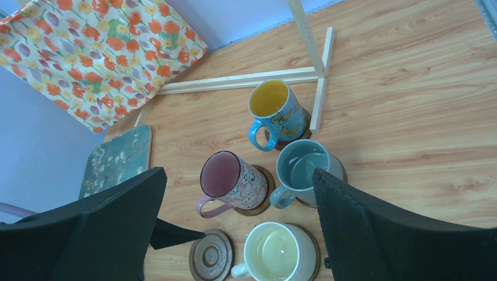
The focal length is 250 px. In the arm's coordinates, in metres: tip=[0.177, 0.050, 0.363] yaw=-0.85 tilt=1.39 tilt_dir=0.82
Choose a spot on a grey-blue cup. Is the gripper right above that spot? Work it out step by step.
Grey-blue cup: at (304, 156)
Where the gripper would land: (343, 240)
Error right in the image ~ -0.042 m
Error up in the image ~ 0.151 m
Image right, in the arm's axes = (cos(yaw), sin(yaw)) = (cos(-0.85), sin(-0.85)) = (0.660, -0.751)
Image up, in the arm's axes = (-sin(yaw), cos(yaw)) = (0.751, 0.660)
Move = error right * image right + error up * image up = -0.042 * (0.660, -0.751) + 0.151 * (0.751, 0.660) = (0.086, 0.131) m
Goal = tip + move = (0.177, 0.050) + (0.086, 0.131) = (0.263, 0.181) m
Distance to move = sqrt(0.086**2 + 0.131**2) = 0.157 m
Lined up (within 0.02 m)? 0.157 >= 0.02, so no
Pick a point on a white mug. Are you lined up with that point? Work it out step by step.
White mug: at (278, 248)
Where the gripper would land: (343, 240)
Error right in the image ~ -0.113 m
Error up in the image ~ -0.010 m
Image right, in the arm's axes = (cos(yaw), sin(yaw)) = (cos(-0.85), sin(-0.85)) = (0.660, -0.751)
Image up, in the arm's axes = (-sin(yaw), cos(yaw)) = (0.751, 0.660)
Move = error right * image right + error up * image up = -0.113 * (0.660, -0.751) + (-0.010) * (0.751, 0.660) = (-0.082, 0.078) m
Goal = tip + move = (0.177, 0.050) + (-0.082, 0.078) = (0.095, 0.128) m
Distance to move = sqrt((-0.082)**2 + 0.078**2) = 0.113 m
Lined up (within 0.02 m)? 0.113 >= 0.02, so no
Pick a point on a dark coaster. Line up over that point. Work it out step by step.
Dark coaster: at (213, 250)
Where the gripper would land: (343, 240)
Error right in the image ~ -0.263 m
Error up in the image ~ -0.007 m
Image right, in the arm's axes = (cos(yaw), sin(yaw)) = (cos(-0.85), sin(-0.85)) = (0.660, -0.751)
Image up, in the arm's axes = (-sin(yaw), cos(yaw)) = (0.751, 0.660)
Move = error right * image right + error up * image up = -0.263 * (0.660, -0.751) + (-0.007) * (0.751, 0.660) = (-0.179, 0.193) m
Goal = tip + move = (0.177, 0.050) + (-0.179, 0.193) = (-0.002, 0.243) m
Distance to move = sqrt((-0.179)**2 + 0.193**2) = 0.263 m
Lined up to begin with (within 0.02 m)? 0.263 >= 0.02, so no
